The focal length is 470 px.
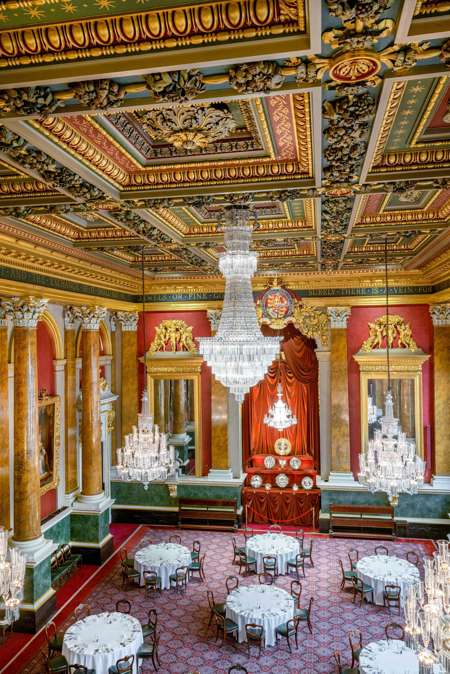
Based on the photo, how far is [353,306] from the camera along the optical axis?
12.2 meters

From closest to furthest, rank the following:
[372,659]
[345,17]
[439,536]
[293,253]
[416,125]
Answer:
[345,17] → [416,125] → [372,659] → [293,253] → [439,536]

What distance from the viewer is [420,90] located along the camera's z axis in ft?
11.4

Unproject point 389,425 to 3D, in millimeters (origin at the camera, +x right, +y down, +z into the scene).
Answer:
(2876, 1551, 8281)

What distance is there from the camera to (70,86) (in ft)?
9.55

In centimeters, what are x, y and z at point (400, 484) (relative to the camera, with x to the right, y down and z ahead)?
(304, 257, 823)

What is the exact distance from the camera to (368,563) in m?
9.23

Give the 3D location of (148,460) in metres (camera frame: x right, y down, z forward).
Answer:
(-1.49, 2.38, 9.18)

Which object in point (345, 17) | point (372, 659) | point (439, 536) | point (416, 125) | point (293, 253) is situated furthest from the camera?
point (439, 536)

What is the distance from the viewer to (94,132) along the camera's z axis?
4152mm

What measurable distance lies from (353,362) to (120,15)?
10768 mm

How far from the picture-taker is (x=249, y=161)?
15.1 feet

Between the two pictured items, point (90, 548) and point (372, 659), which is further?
point (90, 548)

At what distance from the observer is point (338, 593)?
9.37 metres

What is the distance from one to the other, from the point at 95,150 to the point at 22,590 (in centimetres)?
647

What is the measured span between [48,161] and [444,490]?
11.2 meters

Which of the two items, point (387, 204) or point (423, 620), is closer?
point (423, 620)

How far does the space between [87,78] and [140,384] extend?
37.1 ft

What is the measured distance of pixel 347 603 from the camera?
29.4ft

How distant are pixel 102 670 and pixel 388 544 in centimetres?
732

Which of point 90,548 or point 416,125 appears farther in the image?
point 90,548

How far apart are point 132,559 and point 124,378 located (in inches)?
191

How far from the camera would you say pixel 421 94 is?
11.6 ft
